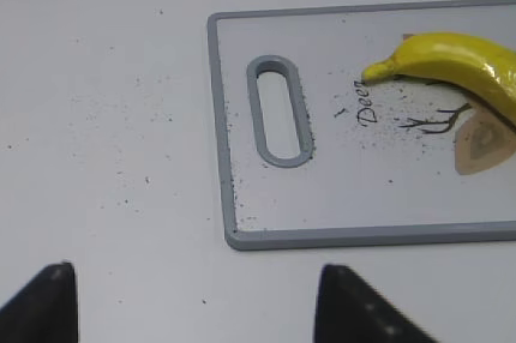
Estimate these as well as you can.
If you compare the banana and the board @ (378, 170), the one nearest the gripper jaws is the board.
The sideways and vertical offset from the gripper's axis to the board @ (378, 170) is 12.5 cm right and 7.8 cm down.
